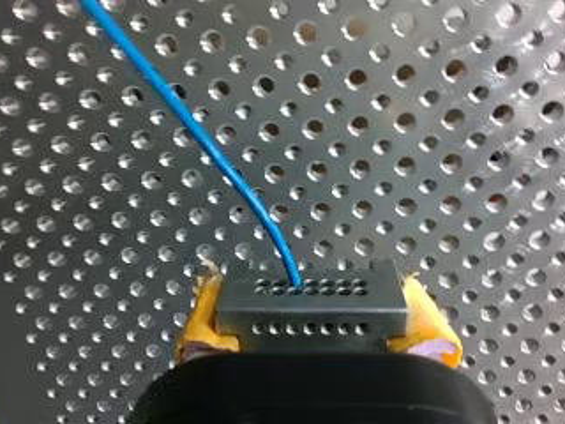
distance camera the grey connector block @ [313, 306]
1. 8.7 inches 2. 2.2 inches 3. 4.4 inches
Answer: 3. 4.4 inches
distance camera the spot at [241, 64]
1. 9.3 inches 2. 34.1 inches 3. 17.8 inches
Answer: 1. 9.3 inches
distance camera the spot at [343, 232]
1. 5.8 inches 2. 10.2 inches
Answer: 2. 10.2 inches
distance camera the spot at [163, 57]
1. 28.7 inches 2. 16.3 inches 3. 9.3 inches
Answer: 3. 9.3 inches
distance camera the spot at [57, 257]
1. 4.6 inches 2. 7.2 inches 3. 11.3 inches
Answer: 3. 11.3 inches
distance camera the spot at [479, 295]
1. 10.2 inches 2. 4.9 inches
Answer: 1. 10.2 inches
